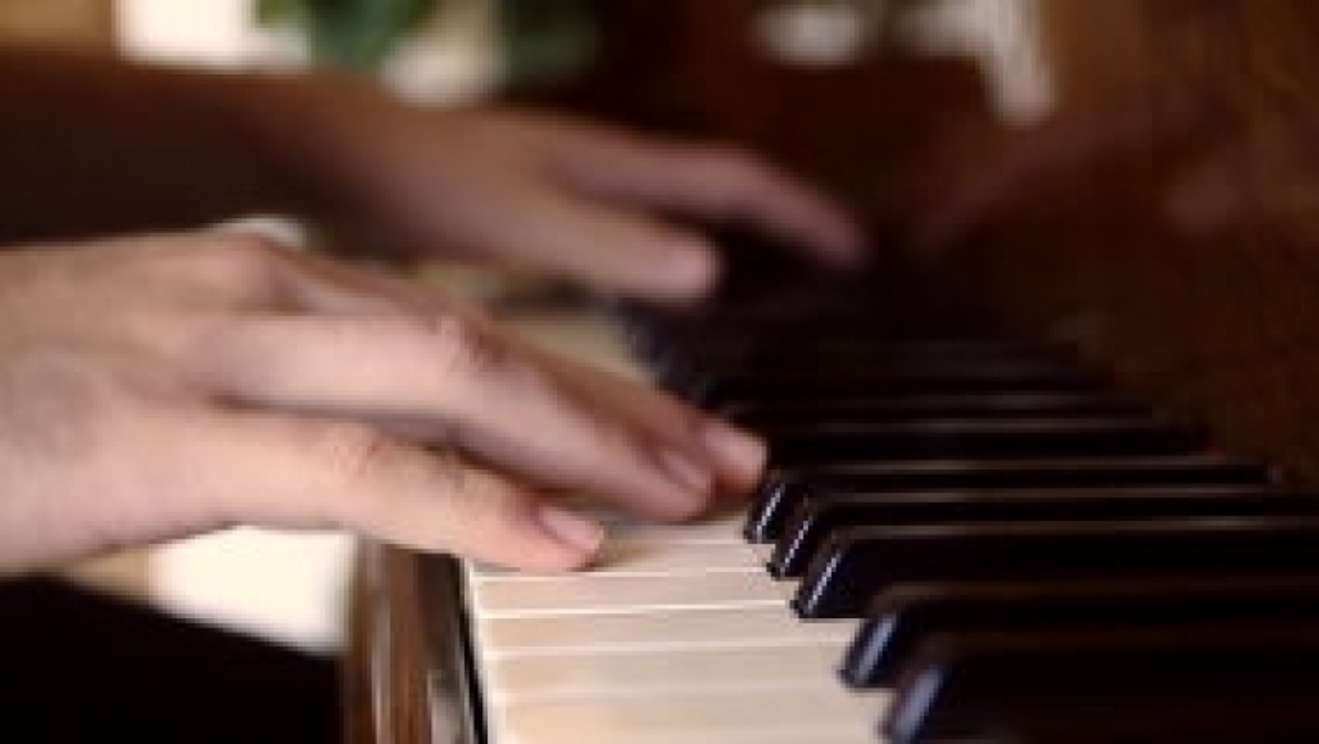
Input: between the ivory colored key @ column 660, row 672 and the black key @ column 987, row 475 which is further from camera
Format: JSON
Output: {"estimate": "black key"}
